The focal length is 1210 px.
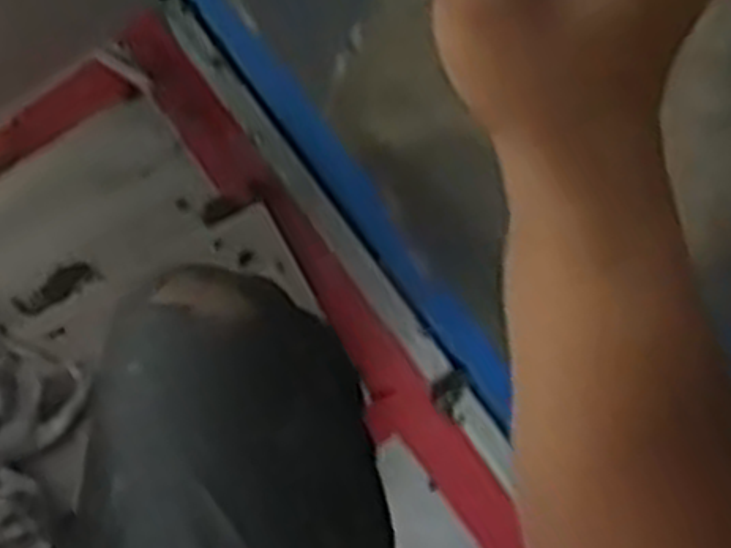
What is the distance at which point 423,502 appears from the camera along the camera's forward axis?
93.3 centimetres

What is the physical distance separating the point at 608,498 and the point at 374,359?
1.794 feet

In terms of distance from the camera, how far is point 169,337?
0.674 metres

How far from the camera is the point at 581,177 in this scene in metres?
0.344

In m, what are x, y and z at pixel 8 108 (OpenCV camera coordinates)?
(-0.297, -0.138, 0.975)

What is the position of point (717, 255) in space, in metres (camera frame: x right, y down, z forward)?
(0.146, -0.008, 0.540)

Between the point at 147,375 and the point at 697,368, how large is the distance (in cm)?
33.9

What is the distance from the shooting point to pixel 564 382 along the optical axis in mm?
398

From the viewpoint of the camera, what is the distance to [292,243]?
970 millimetres

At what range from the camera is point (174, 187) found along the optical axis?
94.6cm

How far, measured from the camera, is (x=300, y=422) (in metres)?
0.667

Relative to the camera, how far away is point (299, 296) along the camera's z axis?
96.5 cm

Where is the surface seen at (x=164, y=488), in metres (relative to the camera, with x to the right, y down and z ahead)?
(-0.106, 0.113, 0.627)

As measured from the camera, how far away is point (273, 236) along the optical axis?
37.99 inches

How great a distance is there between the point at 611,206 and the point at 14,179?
0.670m

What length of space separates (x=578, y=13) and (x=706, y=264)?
278mm
